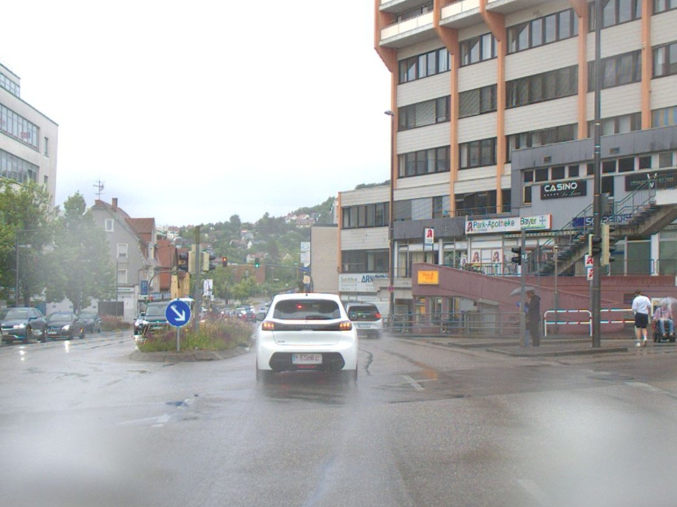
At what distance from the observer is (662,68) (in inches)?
2412

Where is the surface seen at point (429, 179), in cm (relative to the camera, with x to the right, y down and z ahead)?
(720, -557, 7827)

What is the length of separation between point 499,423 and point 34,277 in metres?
66.7

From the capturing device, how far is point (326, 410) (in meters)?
12.3

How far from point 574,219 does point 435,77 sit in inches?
936

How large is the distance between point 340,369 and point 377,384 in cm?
80

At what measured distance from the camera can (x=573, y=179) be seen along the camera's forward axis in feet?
191

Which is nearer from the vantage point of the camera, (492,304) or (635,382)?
(635,382)

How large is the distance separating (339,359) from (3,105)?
70.6 meters

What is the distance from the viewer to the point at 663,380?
641 inches

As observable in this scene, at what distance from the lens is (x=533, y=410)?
12.4 metres

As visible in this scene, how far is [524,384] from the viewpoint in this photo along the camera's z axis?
52.2 ft

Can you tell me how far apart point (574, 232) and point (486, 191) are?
15423 mm

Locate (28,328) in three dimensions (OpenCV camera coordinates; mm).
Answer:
(-13742, 3169, 42565)

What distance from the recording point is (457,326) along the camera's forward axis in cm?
4535

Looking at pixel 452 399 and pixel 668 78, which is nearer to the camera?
pixel 452 399

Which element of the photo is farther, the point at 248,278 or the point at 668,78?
the point at 668,78

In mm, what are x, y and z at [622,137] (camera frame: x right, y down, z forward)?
(15790, -6151, 55435)

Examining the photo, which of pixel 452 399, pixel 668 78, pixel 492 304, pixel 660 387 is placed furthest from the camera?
pixel 668 78

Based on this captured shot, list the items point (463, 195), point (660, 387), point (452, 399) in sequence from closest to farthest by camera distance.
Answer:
point (452, 399) < point (660, 387) < point (463, 195)

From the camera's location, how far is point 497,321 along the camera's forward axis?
48.4 metres

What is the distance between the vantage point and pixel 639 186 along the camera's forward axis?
46.1 meters

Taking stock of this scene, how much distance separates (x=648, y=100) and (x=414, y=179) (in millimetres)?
22947
